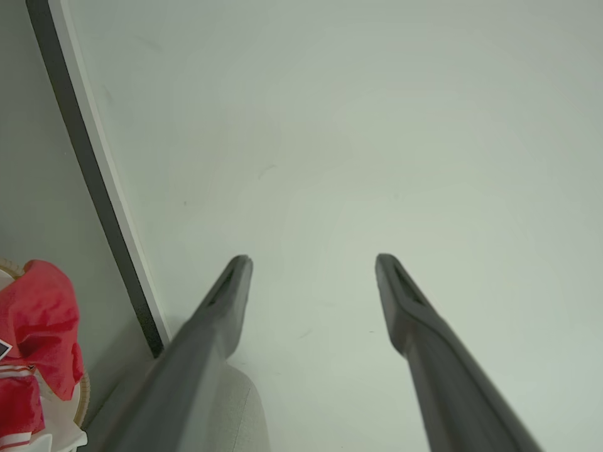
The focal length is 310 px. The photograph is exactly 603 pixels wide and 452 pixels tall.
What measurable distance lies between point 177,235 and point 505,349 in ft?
2.707

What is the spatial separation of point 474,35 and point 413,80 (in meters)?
0.102

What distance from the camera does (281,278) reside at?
695 mm

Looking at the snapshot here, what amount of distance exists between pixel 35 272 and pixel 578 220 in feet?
2.842

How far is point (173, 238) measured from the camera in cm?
67.6

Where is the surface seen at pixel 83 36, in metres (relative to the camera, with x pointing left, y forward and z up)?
(0.361, 0.508, 0.314)

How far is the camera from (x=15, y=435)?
0.323 meters

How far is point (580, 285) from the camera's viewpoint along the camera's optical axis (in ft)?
2.021

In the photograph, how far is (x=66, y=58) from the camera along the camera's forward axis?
51.5 cm

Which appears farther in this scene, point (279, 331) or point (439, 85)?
point (279, 331)

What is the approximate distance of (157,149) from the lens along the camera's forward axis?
0.585m

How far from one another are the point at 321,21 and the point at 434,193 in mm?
345

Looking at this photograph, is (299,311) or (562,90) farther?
(299,311)

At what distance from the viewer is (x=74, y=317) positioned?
0.381 metres

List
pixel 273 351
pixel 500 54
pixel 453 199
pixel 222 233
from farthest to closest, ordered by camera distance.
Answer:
pixel 273 351
pixel 222 233
pixel 453 199
pixel 500 54

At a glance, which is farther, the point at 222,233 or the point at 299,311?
the point at 299,311

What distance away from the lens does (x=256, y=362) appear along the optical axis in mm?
838

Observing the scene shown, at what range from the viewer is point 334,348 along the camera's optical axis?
0.785 meters

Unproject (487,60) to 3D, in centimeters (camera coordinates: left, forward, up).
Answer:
(-28.4, 46.5, 25.4)

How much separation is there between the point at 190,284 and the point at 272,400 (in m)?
0.469

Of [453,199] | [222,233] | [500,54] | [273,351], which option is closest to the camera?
[500,54]

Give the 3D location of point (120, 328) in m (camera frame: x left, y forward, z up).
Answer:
(0.437, 0.727, -0.248)

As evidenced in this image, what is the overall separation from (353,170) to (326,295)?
0.299m
